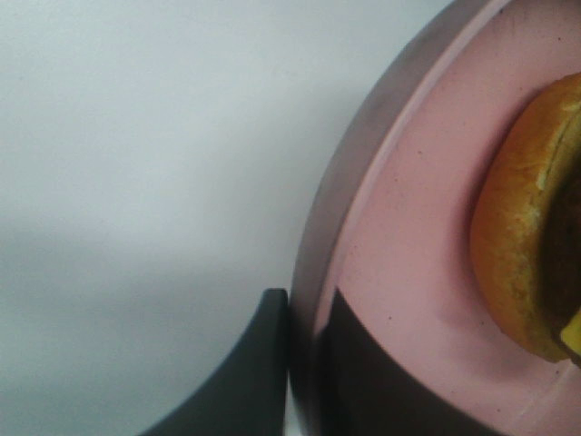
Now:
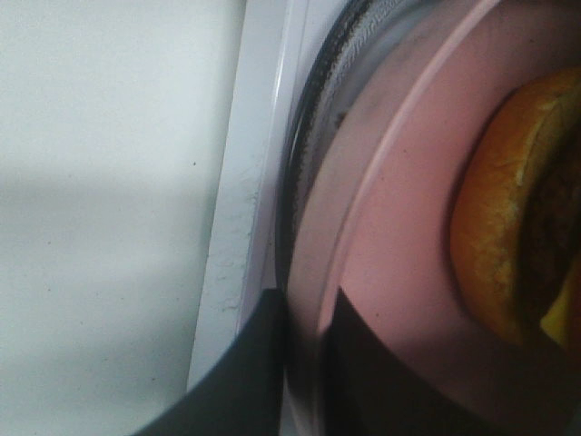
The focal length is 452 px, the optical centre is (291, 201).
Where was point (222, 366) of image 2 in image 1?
on the gripper
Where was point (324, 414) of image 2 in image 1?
on the gripper
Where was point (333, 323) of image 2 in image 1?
on the gripper
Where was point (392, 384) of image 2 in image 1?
on the gripper
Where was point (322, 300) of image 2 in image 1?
moved
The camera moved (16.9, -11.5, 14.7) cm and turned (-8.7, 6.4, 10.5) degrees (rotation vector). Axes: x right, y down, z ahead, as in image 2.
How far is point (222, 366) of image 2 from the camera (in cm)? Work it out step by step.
In image 1: it moves with the camera, so can't triangulate
Depth ≈ 7.8 cm
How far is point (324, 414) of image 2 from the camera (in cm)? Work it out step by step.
In image 1: it moves with the camera, so can't triangulate
Depth ≈ 8.7 cm
